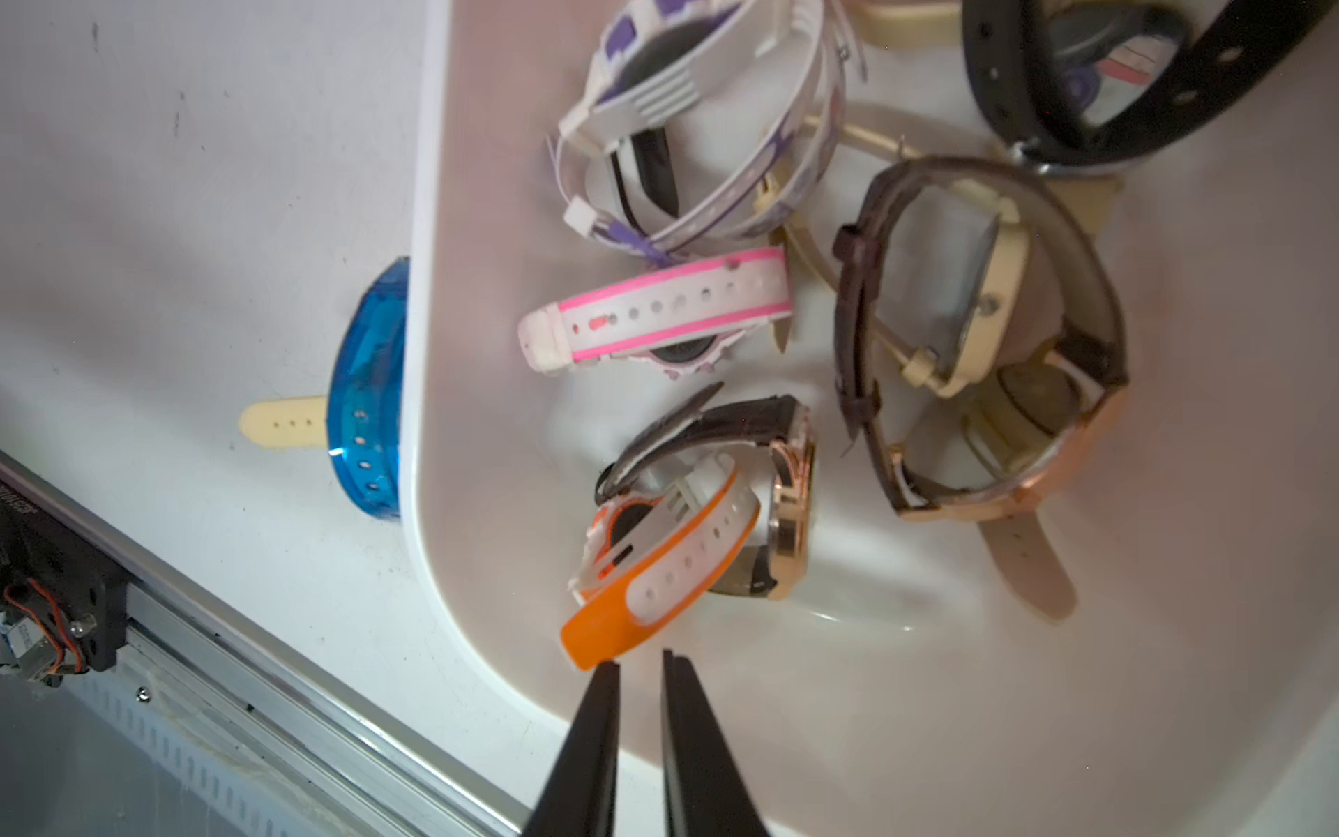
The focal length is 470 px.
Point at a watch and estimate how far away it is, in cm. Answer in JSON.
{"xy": [667, 318], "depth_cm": 10.3}
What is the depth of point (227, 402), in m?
0.220
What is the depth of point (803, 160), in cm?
10.2
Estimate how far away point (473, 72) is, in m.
0.101
